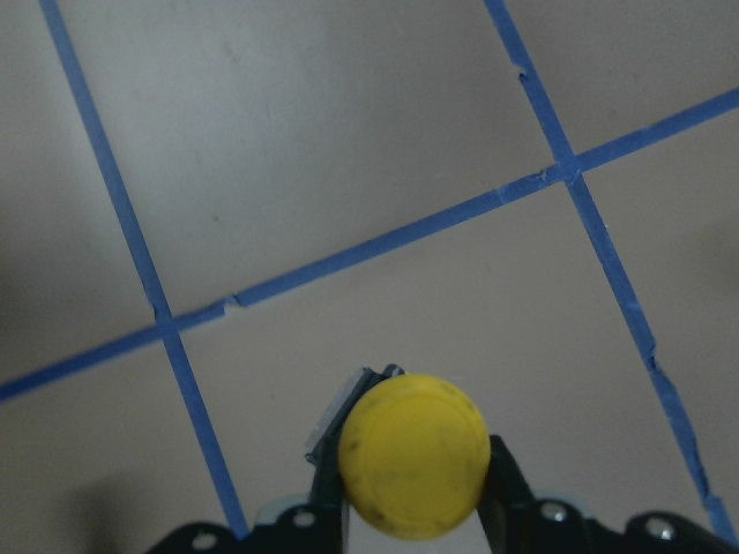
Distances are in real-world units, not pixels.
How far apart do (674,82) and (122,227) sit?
319 millimetres

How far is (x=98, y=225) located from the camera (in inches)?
12.38

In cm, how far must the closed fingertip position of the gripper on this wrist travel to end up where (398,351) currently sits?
13.5

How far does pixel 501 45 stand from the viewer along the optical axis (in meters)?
0.299

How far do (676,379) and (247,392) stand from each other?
0.230 meters

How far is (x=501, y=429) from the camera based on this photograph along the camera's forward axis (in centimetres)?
28.7

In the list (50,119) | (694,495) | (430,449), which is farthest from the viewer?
(50,119)

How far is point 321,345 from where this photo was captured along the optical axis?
11.75 inches

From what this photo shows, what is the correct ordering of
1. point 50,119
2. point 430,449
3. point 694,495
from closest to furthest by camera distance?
point 430,449 < point 694,495 < point 50,119

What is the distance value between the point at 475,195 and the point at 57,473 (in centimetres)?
28.5

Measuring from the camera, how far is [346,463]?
0.136 meters

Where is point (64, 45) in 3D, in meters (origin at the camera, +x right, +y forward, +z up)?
(-0.187, 0.324, 0.140)

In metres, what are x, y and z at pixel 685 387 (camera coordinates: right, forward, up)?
(0.164, 0.280, -0.058)

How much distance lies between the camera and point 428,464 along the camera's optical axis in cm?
13.7

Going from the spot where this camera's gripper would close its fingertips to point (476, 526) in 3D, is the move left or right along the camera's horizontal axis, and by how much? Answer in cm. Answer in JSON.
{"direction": "right", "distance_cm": 4.4}

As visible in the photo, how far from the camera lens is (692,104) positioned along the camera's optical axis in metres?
0.288

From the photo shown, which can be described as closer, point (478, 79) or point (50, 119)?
point (478, 79)

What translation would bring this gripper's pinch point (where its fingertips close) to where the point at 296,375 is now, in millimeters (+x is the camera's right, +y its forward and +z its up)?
(-54, 138, 3)

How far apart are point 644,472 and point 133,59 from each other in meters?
0.369

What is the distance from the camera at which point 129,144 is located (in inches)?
12.44

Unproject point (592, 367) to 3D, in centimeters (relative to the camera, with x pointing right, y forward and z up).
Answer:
(11.7, 28.5, -4.8)

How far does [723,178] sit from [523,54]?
12.5 cm

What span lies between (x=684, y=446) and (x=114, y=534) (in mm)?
313

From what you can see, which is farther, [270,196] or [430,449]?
[270,196]

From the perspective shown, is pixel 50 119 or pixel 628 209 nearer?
pixel 628 209

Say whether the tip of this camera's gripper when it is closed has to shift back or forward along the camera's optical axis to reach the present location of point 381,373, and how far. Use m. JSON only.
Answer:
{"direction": "forward", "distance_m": 0.123}

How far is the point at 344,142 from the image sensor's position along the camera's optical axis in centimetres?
30.4
